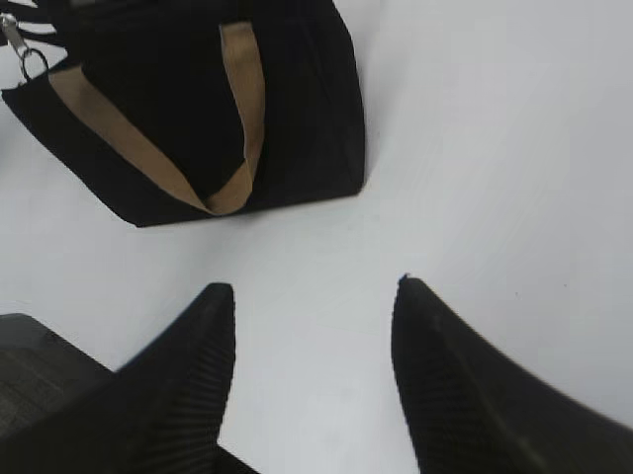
Distance between the surface at <241, 96> and the surface at <144, 159> please
Give it in metres. Number only. 0.115
At which pixel can you see the bag, and how far away, in metres? Answer "skip" if you can't see it. <199, 89>, 0.362 m
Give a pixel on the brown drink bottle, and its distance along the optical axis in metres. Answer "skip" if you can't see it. skip
